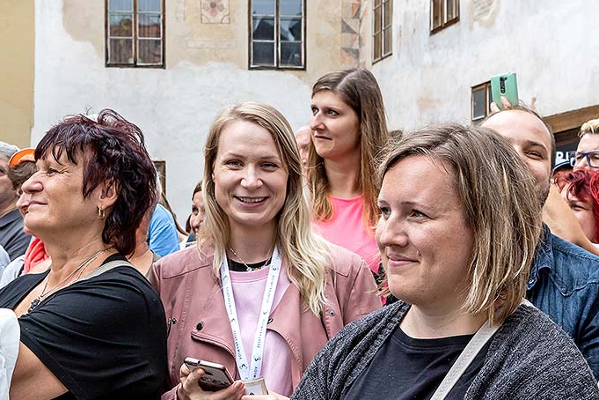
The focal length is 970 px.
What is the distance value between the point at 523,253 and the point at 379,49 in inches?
672

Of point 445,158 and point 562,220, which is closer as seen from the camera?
point 445,158

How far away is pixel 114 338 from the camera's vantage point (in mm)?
2883

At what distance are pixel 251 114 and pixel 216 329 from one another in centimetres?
77

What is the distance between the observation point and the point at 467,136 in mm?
2378

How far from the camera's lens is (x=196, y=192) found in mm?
8656

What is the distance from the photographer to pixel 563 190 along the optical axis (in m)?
4.98

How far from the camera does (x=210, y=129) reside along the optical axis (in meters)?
3.52

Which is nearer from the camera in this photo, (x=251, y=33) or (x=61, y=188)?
(x=61, y=188)

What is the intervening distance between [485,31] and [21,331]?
1253 centimetres

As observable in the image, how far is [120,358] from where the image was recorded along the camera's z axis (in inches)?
114

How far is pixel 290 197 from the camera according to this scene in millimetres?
3519

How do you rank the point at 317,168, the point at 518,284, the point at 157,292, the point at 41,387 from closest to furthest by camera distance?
the point at 518,284
the point at 41,387
the point at 157,292
the point at 317,168

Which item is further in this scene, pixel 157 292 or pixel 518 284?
pixel 157 292

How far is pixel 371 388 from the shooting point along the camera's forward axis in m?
2.37

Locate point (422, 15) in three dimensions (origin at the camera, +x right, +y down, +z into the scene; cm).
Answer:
(212, -318, 1693)

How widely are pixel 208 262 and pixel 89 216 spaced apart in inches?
17.9

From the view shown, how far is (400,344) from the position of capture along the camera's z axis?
2.42 meters

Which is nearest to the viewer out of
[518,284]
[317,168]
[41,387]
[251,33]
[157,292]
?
[518,284]

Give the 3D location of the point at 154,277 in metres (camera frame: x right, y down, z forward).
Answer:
(-0.51, 0.27, 3.41)

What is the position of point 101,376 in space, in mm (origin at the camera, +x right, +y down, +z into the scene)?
(-579, 516, 2830)

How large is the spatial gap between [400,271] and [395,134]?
1.79 m

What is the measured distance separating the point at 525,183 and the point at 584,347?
0.76 metres
